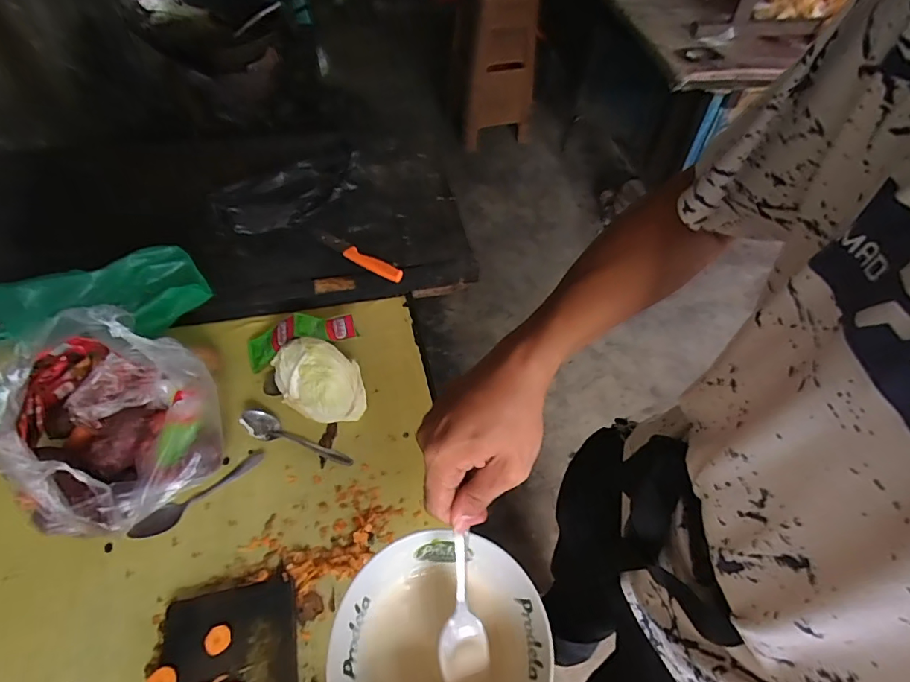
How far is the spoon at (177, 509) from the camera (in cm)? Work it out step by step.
Opposite edges: (130, 538), (265, 454)
Physical size parallel to the image plane ≈ 21.1 cm
Size in pixels = √((265 − 130)² + (538 − 454)²) = 159 px
Focal length ≈ 460 px
Depth = focal length × physical size ÷ size in pixels = 460 × 21.1 ÷ 159 = 61.0 cm
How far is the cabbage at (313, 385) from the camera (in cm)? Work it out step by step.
Opposite edges: (274, 380), (362, 380)
Physical size parallel to the image plane ≈ 13.0 cm
Size in pixels = 362 − 274 = 88 px
Depth = focal length × physical size ÷ size in pixels = 460 × 13.0 ÷ 88 = 68.0 cm
